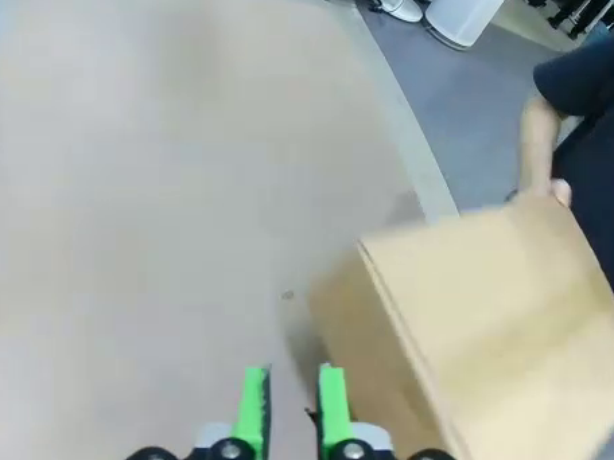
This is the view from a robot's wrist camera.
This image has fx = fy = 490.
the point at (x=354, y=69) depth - 81.3 cm
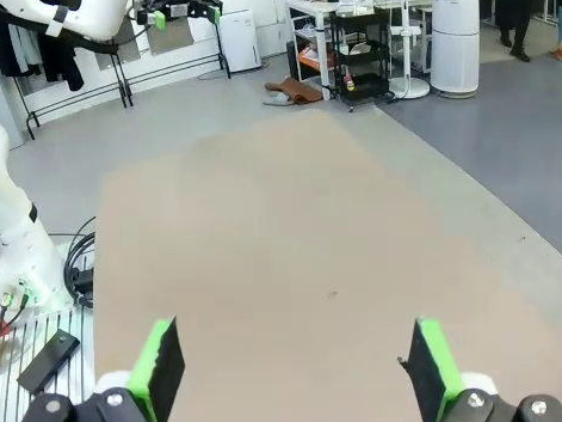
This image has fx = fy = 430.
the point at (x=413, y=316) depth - 54.1 cm
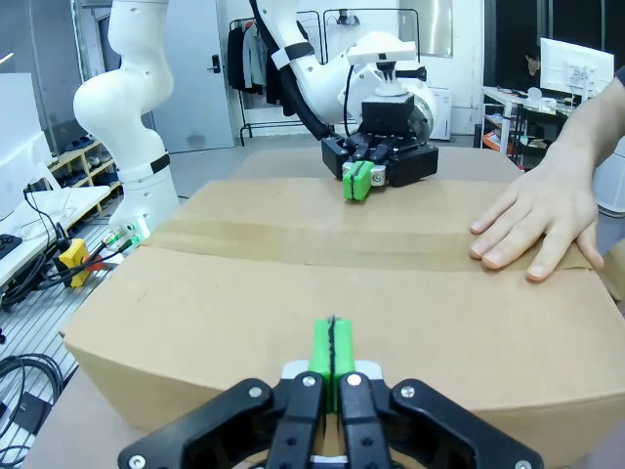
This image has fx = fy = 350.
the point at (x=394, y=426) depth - 9.5 cm
